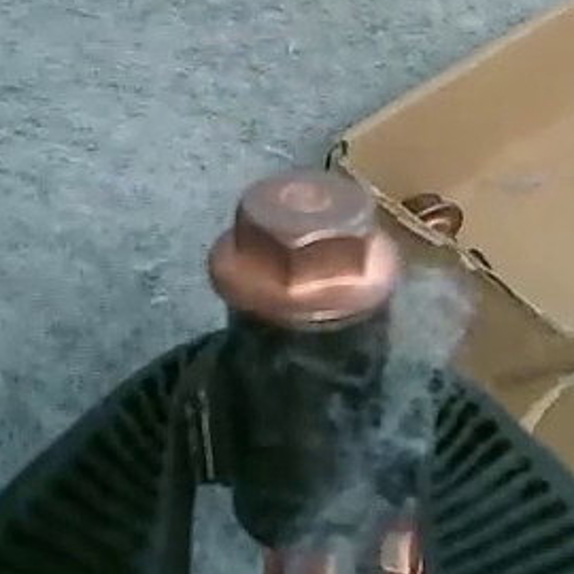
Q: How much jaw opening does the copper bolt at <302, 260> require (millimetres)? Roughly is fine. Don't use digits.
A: nineteen millimetres
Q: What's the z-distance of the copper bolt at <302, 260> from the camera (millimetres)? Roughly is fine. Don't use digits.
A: ninety-three millimetres
